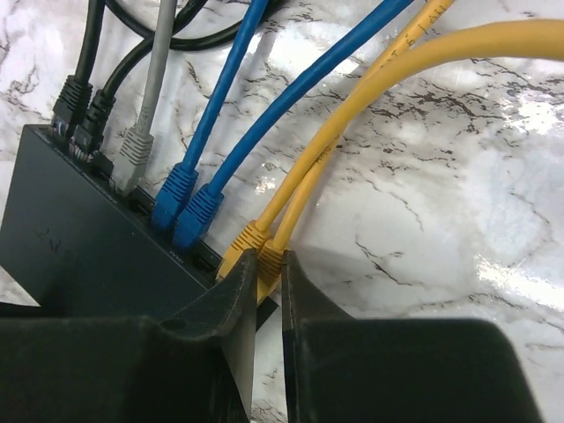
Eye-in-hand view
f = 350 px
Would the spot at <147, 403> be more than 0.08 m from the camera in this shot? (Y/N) N
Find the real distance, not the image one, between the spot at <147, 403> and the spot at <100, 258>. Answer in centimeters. 15.8 cm
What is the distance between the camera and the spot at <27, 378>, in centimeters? Its depth is about 3.0 cm.
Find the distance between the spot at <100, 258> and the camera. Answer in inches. Roughly 6.9 in from the viewpoint.
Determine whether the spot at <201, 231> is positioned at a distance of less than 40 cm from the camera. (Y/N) Y
